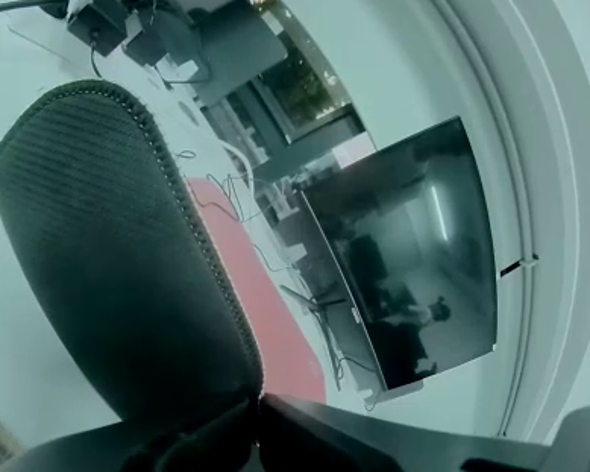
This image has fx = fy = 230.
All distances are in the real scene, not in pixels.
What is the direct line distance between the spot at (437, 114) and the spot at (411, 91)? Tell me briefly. approx 13.0 centimetres
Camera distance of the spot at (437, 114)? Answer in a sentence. That's 82.2 centimetres.
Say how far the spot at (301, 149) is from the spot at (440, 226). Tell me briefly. Close to 60.5 centimetres.
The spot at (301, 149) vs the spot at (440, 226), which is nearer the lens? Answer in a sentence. The spot at (440, 226) is closest.
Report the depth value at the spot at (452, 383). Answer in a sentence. Its depth is about 87.8 centimetres.
